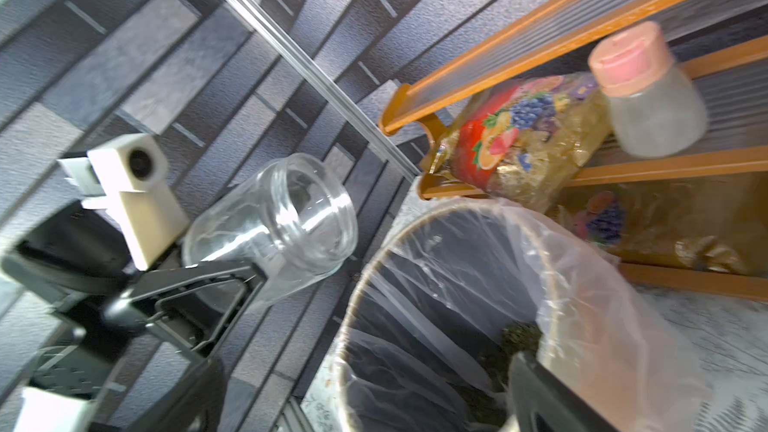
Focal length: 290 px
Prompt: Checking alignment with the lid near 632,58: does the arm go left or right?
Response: Right

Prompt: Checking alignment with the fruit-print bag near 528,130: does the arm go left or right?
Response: Right

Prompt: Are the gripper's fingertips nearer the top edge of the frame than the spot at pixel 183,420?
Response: Yes

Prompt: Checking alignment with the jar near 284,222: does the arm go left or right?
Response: Left

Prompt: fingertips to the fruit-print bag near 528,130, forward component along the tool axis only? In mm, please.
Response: 310 mm

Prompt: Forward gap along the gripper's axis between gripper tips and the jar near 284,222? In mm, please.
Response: 81 mm

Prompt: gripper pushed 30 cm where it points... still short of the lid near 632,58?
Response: No

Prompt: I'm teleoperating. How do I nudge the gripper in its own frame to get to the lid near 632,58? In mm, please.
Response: Right 220 mm, up 83 mm, forward 205 mm

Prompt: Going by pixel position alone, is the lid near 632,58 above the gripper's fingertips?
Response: Yes

